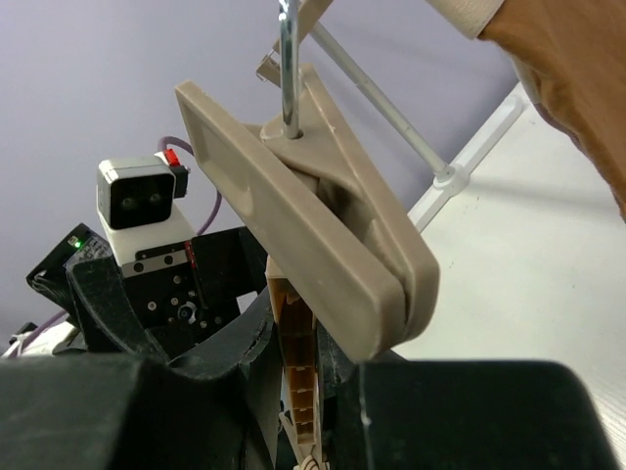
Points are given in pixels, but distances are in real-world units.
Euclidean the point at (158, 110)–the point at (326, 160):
65.6 cm
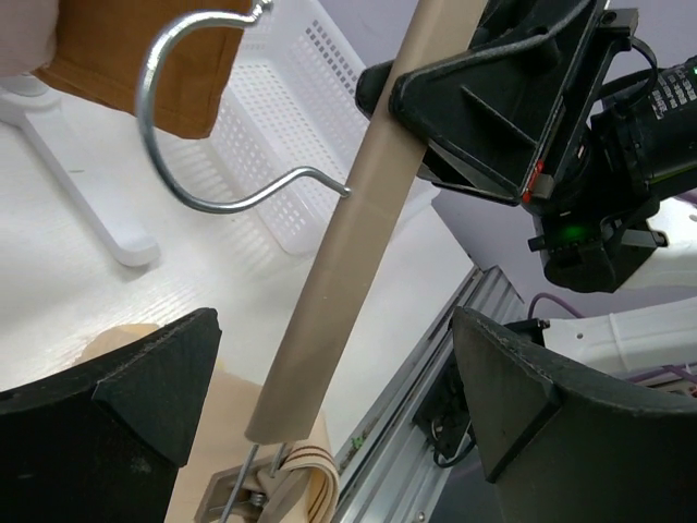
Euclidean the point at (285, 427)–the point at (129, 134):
39.2 cm
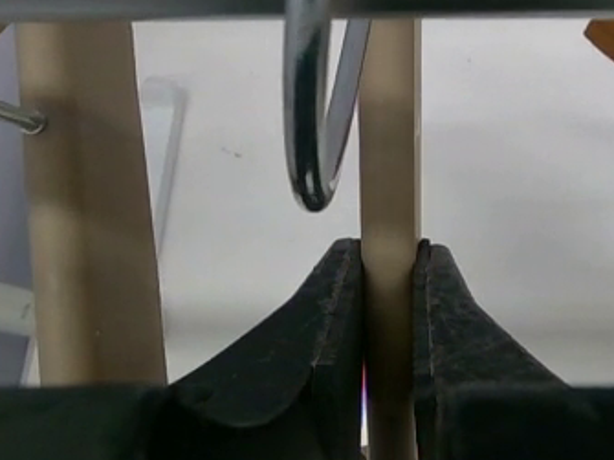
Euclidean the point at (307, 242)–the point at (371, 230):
40.3 cm
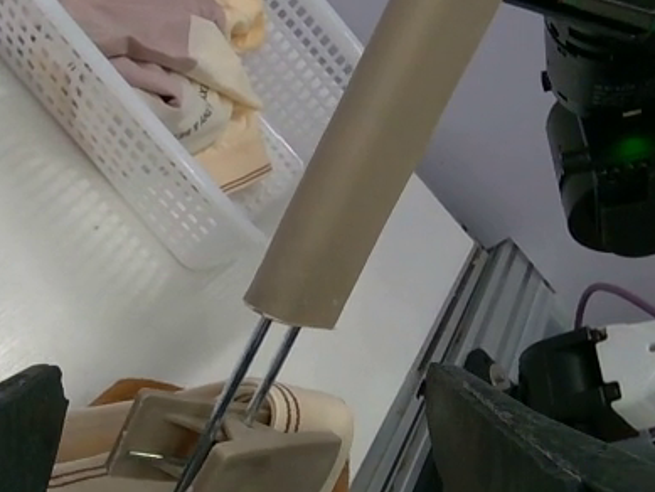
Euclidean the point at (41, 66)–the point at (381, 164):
36.1 cm
